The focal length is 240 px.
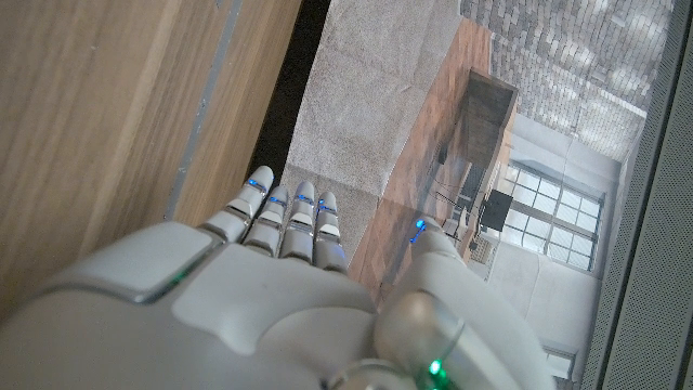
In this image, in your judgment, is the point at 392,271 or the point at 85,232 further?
the point at 392,271

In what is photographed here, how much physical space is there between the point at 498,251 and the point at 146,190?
0.610 metres

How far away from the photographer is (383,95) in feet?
1.553

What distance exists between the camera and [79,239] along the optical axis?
0.465ft

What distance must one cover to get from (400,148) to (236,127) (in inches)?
11.88

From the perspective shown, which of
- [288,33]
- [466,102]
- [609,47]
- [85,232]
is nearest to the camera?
[85,232]

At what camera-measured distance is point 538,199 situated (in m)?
0.538

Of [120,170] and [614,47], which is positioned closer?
[120,170]

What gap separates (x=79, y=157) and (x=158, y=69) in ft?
0.233

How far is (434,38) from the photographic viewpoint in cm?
48.8

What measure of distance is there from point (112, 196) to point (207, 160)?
0.428 ft

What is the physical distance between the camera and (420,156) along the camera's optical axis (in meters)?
0.489

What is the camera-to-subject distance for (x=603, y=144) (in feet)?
1.852

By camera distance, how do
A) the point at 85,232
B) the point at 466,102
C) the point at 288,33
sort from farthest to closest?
the point at 466,102, the point at 288,33, the point at 85,232

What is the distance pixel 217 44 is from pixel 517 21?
0.618 metres

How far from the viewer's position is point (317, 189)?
0.454m

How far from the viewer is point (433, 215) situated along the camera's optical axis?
1.630 feet

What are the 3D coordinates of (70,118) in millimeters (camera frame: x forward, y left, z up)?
(115, 130, 37)

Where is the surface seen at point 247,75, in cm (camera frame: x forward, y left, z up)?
(31.8, 12.5, 15.4)

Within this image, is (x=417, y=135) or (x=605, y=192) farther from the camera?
(x=605, y=192)

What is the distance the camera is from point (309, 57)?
472 mm

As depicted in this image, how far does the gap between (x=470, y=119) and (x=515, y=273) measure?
1.082ft

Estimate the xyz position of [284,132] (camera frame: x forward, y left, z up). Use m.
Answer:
(0.471, 0.113, 0.124)
